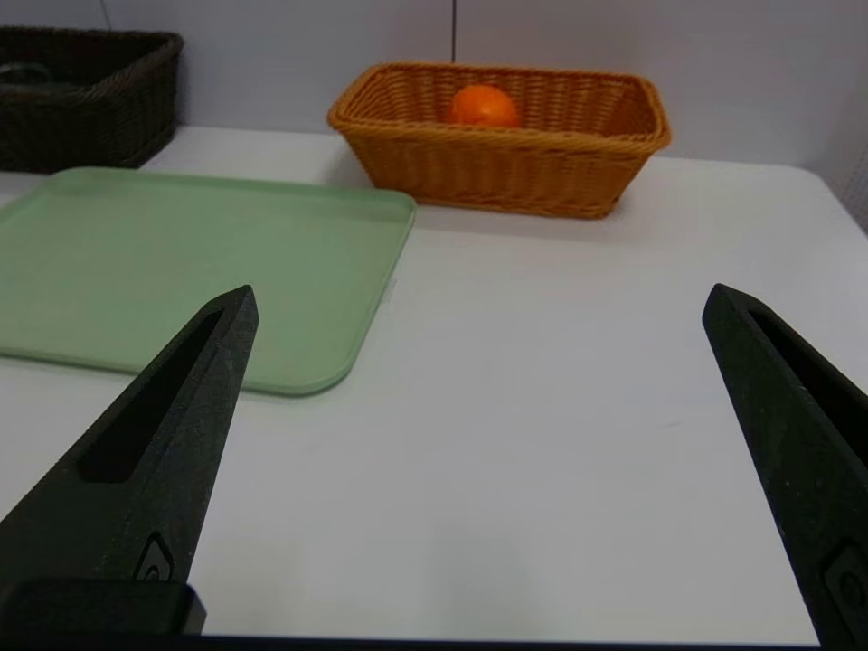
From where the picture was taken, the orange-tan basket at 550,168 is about 49 cm away.
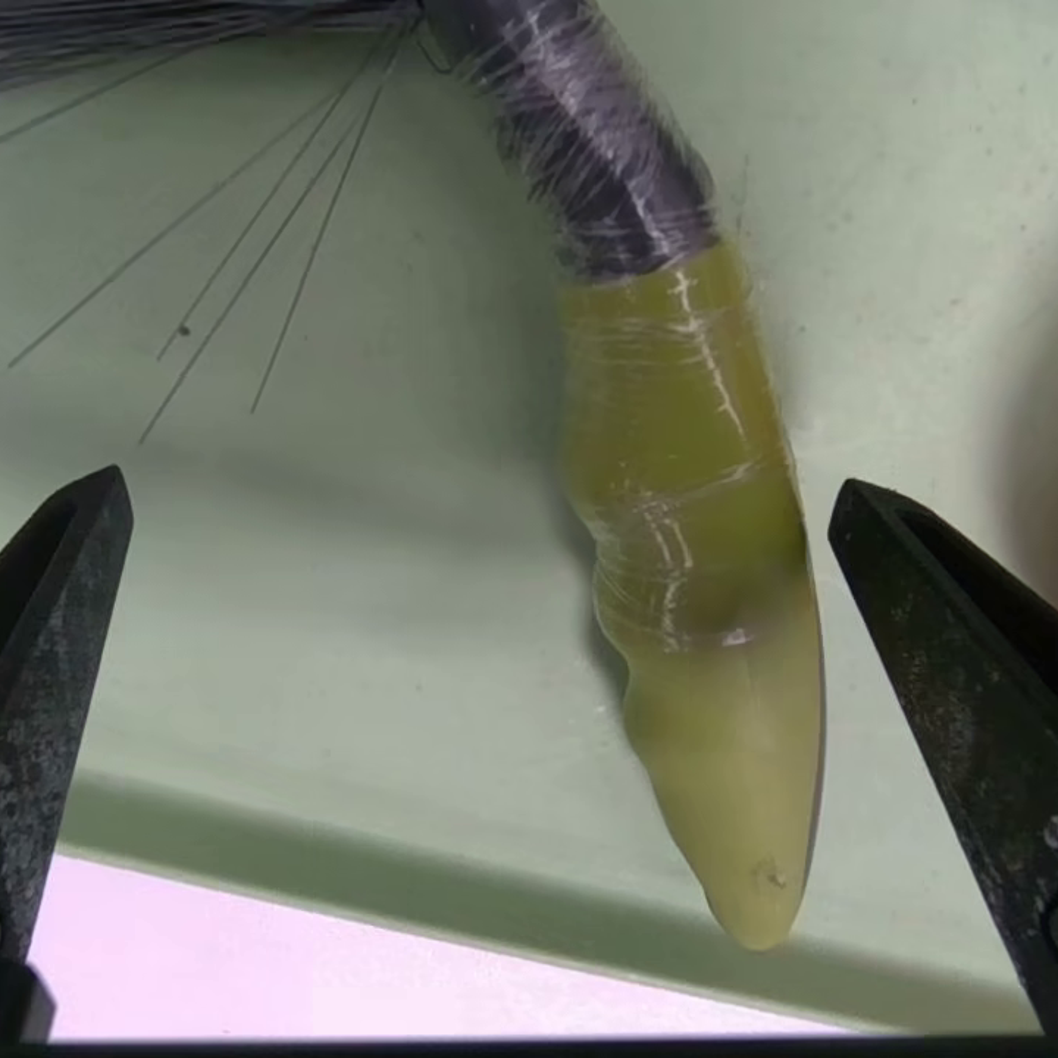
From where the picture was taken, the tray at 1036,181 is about 13 cm away.
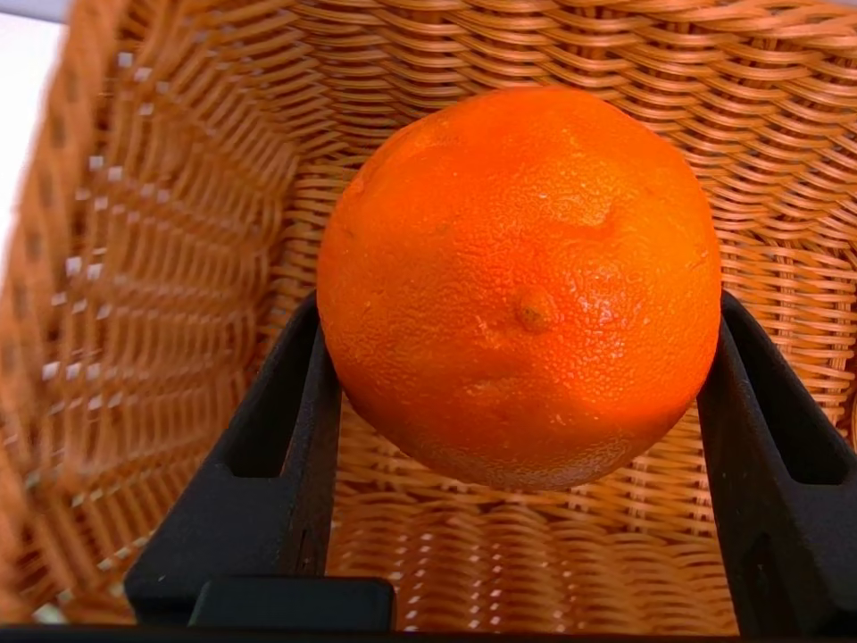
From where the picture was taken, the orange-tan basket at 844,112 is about 17 cm away.
